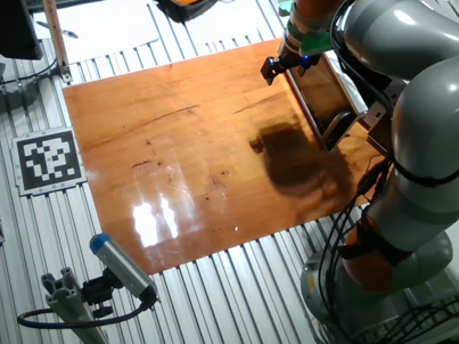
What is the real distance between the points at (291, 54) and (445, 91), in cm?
53.3
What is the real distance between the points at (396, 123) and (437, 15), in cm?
20.3
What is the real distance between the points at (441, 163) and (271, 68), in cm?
56.7
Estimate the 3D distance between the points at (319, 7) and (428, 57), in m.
0.27
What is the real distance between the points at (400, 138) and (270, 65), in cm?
52.3
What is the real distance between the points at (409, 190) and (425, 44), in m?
0.23
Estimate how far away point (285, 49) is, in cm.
121.3
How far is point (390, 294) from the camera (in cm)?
96.7
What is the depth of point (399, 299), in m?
0.98
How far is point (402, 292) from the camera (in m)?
0.96
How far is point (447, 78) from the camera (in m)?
0.71
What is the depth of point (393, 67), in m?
0.85
